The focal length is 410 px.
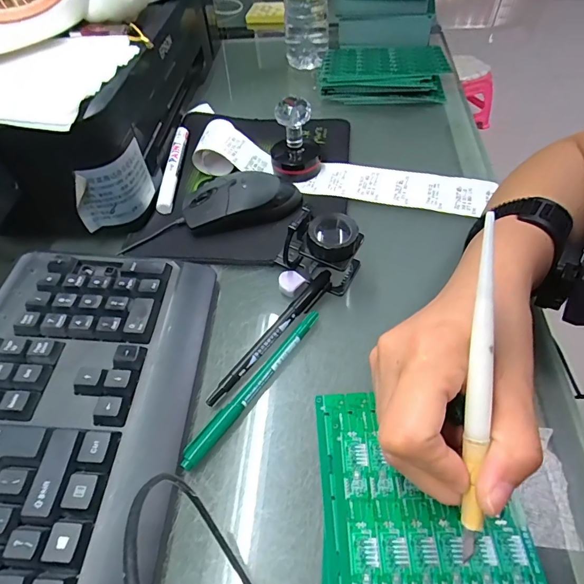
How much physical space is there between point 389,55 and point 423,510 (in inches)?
21.75

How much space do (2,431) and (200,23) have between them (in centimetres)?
54.6

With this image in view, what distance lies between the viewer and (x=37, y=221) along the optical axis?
0.39 meters

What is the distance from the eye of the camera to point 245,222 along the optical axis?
1.297ft

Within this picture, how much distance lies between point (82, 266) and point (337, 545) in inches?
11.00

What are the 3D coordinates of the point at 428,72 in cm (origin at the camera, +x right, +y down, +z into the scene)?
(17.1, -27.5, 51.8)

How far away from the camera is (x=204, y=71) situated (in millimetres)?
586

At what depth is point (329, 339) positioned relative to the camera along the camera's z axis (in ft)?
1.03

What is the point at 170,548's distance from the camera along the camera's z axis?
0.762ft

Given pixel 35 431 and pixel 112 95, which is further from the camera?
pixel 112 95

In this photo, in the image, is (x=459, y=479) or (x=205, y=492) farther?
(x=205, y=492)

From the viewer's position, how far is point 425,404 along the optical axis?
164 millimetres

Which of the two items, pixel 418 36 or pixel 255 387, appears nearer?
pixel 255 387

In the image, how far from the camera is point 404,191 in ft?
1.36

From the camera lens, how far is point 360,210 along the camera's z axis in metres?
0.41

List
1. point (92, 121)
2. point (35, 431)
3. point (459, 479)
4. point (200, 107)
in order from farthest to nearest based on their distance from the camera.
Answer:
1. point (200, 107)
2. point (92, 121)
3. point (35, 431)
4. point (459, 479)

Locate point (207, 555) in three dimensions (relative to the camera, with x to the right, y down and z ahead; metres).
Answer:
(-0.047, 0.146, 0.230)

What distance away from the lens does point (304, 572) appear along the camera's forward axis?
22.0 cm

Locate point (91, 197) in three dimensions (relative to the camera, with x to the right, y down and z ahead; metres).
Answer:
(-0.176, -0.083, 0.364)

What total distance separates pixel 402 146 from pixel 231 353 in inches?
14.43

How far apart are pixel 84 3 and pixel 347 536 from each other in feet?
1.54

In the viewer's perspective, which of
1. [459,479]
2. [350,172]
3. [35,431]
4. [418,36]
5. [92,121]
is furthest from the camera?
[418,36]

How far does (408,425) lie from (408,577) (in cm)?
7.7
